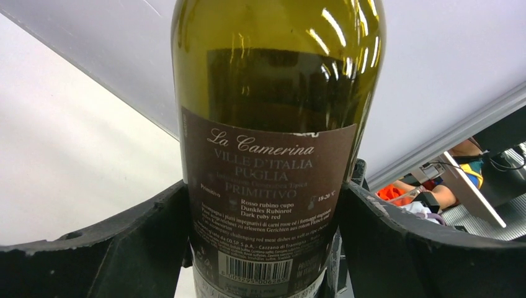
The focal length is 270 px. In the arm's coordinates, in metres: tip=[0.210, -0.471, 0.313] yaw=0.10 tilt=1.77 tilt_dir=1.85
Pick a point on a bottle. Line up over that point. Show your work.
Bottle: pixel (278, 58)
Where the gripper would land: below the picture
Error right in the picture ≈ -0.050 m
Error up in the picture ≈ -0.041 m (measured in the arm's xy plane; from this camera angle, the point appears above the landing spot)
Picture right, in the arm's axes = (cos(yaw), sin(yaw)) = (cos(0.10), sin(0.10)) = (0.995, 0.100)
Picture up, in the arm's axes = (-sin(yaw), cos(yaw)) = (-0.100, 0.995)
Move = error right × picture right + error up × picture up = -0.050 × (0.995, 0.100) + (-0.041) × (-0.100, 0.995) = (-0.046, -0.046) m
Target = tip + move = (0.210, -0.471) + (-0.046, -0.046) = (0.164, -0.517) m
Length of the move = √((-0.046)² + (-0.046)²) = 0.065 m
Lined up before moving (within 0.02 m)? 0.065 ≥ 0.02, so no
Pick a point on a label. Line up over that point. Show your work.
Label: pixel (265, 176)
Where the gripper would land: below the picture
Error right in the picture ≈ -0.031 m
Error up in the picture ≈ -0.049 m (measured in the arm's xy plane; from this camera angle, the point appears above the landing spot)
Picture right, in the arm's axes = (cos(yaw), sin(yaw)) = (cos(0.10), sin(0.10)) = (0.995, 0.100)
Picture up, in the arm's axes = (-sin(yaw), cos(yaw)) = (-0.100, 0.995)
Move = error right × picture right + error up × picture up = -0.031 × (0.995, 0.100) + (-0.049) × (-0.100, 0.995) = (-0.026, -0.052) m
Target = tip + move = (0.210, -0.471) + (-0.026, -0.052) = (0.184, -0.523) m
Length of the move = √((-0.026)² + (-0.052)²) = 0.058 m
Lined up before moving (within 0.02 m)? 0.058 ≥ 0.02, so no
